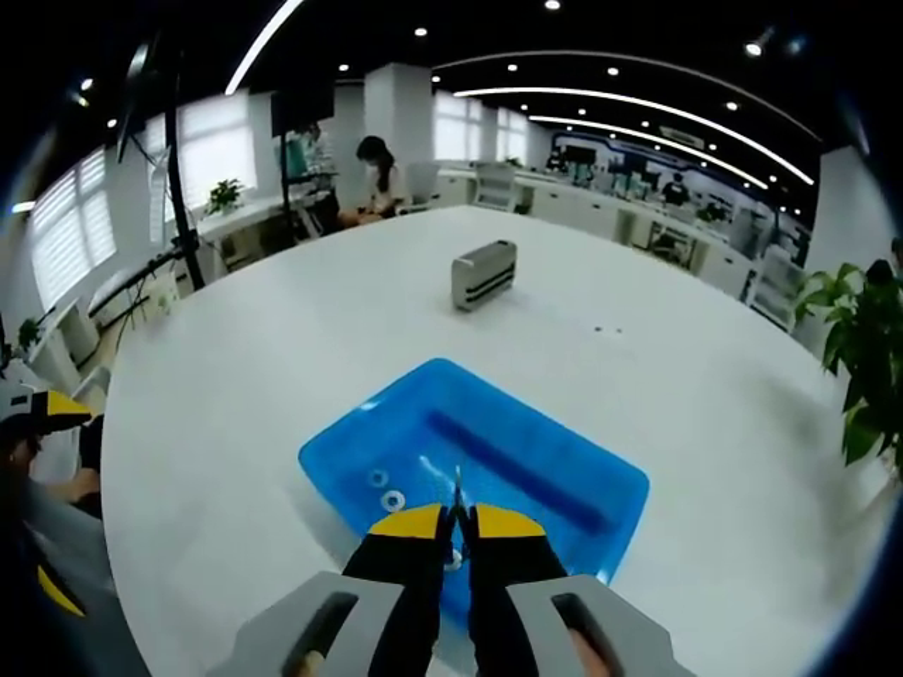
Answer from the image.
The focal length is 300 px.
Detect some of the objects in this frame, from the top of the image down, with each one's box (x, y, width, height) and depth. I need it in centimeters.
1. black monitor: [564, 145, 33, 20]; 400.9 cm
2. black monitor: [624, 152, 24, 23]; 355.0 cm
3. office chair: [473, 162, 43, 50]; 248.5 cm
4. office chair: [396, 162, 43, 54]; 197.6 cm
5. blue plastic tray: [299, 358, 350, 267]; 21.8 cm
6. white ring washer: [368, 468, 21, 20]; 19.0 cm
7. white ring washer: [381, 489, 24, 24]; 17.8 cm

